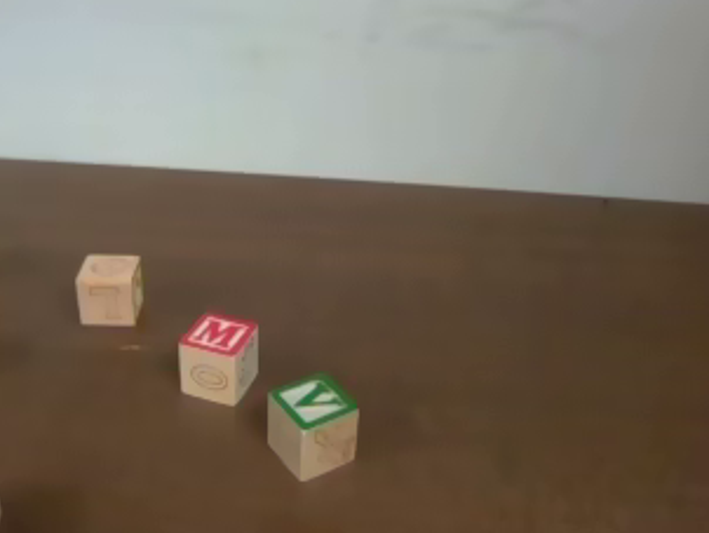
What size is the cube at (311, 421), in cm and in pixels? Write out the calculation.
Physical size: about 4.0 cm
Edge pixels: (298, 383), (329, 469)
Size in pixels = sqrt((329 - 298)^2 + (469 - 383)^2) = 91 px
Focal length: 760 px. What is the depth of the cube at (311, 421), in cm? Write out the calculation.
Distance from the camera = focal length * physical size / size in pixels = 760 * 4.0 / 91 = 33.4 cm
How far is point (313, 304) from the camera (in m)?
0.463
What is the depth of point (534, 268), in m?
0.509
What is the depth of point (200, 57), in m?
0.587
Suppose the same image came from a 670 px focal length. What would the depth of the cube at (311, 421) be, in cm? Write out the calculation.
Distance from the camera = focal length * physical size / size in pixels = 670 * 4.0 / 91 = 29.5 cm
